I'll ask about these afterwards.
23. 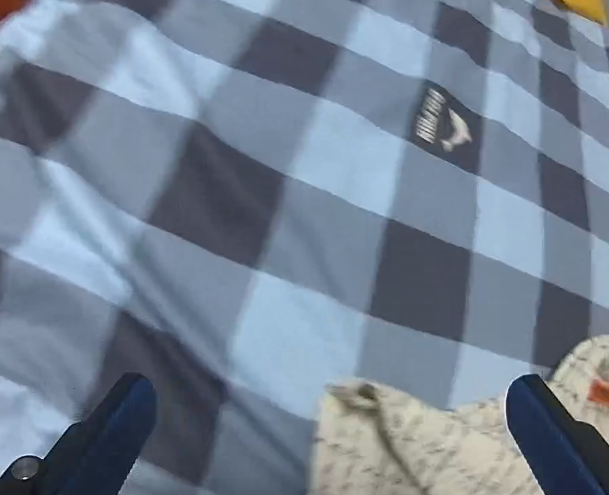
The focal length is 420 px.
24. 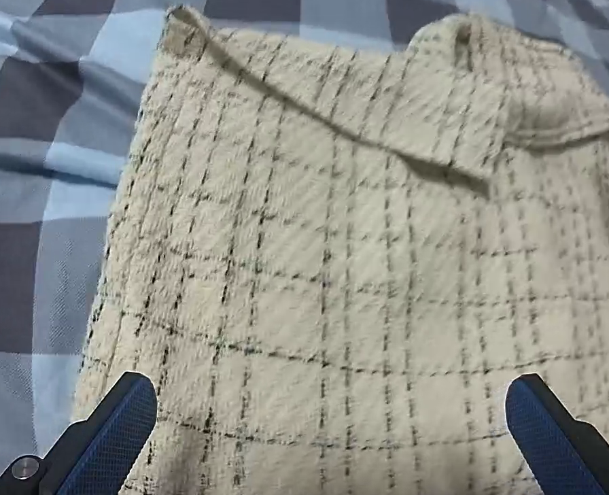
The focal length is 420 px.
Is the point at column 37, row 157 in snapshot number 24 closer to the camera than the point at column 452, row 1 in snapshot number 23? yes
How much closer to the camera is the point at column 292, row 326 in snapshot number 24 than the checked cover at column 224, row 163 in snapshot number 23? 7.0 centimetres
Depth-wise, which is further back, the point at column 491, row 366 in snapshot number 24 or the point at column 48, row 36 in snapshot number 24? the point at column 48, row 36 in snapshot number 24
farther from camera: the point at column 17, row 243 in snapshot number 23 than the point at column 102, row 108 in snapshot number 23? no
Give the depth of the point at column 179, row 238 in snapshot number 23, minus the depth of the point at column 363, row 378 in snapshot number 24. 4.9 centimetres
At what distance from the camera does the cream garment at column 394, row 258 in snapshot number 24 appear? approximately 19.6 centimetres
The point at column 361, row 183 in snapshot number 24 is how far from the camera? approximately 21.1 centimetres
